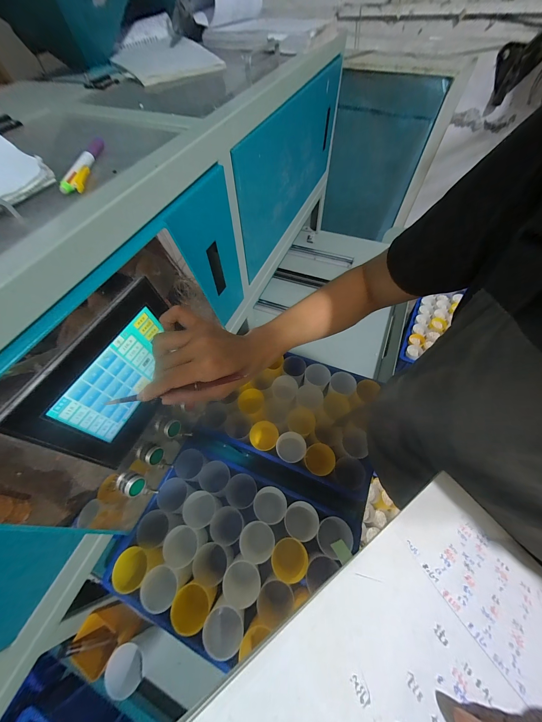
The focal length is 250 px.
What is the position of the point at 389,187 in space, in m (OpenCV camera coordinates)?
(0.575, -0.840, 1.208)

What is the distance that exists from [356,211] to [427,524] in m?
1.422

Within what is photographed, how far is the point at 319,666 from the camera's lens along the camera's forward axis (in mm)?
132

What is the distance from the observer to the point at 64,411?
25.4 centimetres

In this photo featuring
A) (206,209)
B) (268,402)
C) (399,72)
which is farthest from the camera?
(399,72)

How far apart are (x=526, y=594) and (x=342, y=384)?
1.409 feet

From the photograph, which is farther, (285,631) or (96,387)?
(96,387)

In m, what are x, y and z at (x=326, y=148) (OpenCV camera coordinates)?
(0.183, -0.704, 0.826)

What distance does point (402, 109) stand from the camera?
3.221 feet

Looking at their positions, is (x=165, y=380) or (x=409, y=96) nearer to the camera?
(x=165, y=380)

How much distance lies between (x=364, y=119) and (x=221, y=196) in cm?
101.7

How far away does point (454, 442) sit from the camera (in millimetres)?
250

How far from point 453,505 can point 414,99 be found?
4.612ft

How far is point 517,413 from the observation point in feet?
0.587

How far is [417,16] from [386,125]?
278 millimetres

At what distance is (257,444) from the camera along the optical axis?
2.095 feet

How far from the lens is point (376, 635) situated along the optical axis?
15.0cm

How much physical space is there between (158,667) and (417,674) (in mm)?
618

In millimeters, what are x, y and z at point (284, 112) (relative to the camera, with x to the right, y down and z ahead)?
(28, -525, 526)

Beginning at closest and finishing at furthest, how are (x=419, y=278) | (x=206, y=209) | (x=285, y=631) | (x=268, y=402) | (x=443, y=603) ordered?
(x=285, y=631)
(x=443, y=603)
(x=419, y=278)
(x=206, y=209)
(x=268, y=402)

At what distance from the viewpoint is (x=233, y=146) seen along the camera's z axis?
0.411m

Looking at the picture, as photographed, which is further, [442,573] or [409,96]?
[409,96]

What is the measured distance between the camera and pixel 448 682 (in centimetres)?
14.2
